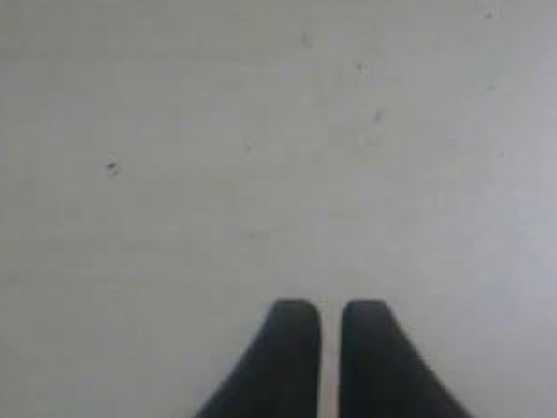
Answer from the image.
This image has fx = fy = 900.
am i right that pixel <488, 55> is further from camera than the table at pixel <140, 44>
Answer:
yep
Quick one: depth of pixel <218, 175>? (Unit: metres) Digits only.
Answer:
0.20
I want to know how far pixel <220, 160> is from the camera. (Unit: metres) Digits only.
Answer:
0.21
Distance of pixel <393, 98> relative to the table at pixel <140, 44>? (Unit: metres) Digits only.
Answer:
0.07
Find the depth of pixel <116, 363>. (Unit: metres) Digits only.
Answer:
0.18
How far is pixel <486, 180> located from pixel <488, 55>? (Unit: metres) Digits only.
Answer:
0.04
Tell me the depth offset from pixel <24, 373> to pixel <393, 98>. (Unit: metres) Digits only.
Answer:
0.07
